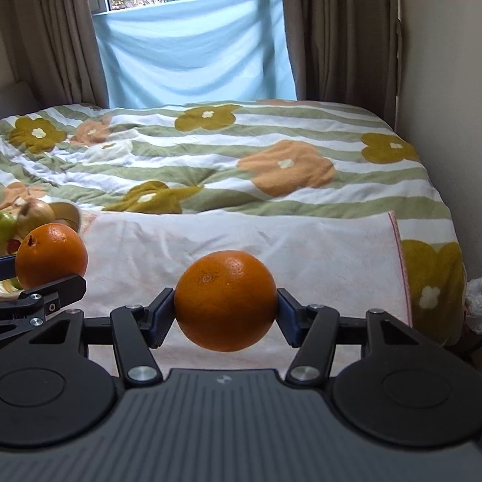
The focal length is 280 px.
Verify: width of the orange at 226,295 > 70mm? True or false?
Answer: false
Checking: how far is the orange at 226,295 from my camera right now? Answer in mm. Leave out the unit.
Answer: 115
